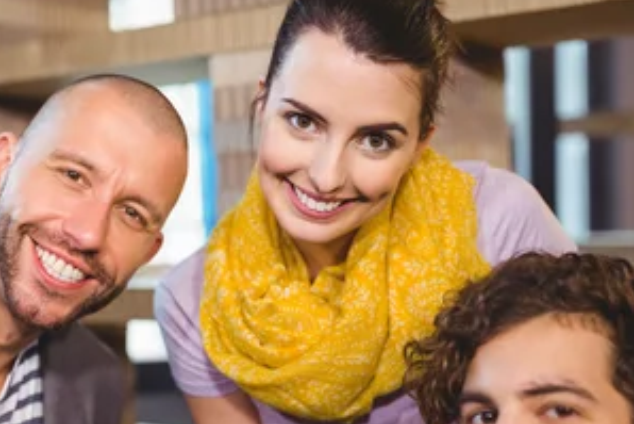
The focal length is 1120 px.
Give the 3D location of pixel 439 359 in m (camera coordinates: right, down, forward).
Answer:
(0.13, 0.15, 1.14)

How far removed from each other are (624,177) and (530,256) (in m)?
4.85

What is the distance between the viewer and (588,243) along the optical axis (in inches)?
133

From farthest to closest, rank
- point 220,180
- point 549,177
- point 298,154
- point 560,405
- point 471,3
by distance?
1. point 549,177
2. point 220,180
3. point 471,3
4. point 298,154
5. point 560,405

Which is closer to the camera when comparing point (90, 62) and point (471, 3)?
point (471, 3)

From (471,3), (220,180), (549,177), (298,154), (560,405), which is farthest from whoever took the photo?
(549,177)

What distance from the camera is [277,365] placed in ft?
4.41

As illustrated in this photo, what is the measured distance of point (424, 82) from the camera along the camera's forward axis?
1271 mm

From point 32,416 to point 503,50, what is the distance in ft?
3.01

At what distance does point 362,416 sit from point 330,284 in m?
0.17

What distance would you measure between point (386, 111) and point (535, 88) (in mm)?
3817

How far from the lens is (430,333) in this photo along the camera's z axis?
1.30m

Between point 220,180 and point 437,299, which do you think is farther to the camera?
point 220,180

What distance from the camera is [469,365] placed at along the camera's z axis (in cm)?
109

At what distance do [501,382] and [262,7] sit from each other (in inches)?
32.9

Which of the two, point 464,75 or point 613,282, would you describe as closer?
point 613,282

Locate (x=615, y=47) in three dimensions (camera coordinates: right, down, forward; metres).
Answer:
(1.49, -0.81, 5.67)

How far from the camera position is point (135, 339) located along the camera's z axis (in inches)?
137

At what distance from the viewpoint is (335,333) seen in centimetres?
131

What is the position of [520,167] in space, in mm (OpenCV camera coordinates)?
(890, -194, 4947)

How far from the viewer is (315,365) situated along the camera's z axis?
1.31 m

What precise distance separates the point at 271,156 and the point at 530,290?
35 centimetres

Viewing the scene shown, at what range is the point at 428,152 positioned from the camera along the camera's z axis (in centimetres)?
143
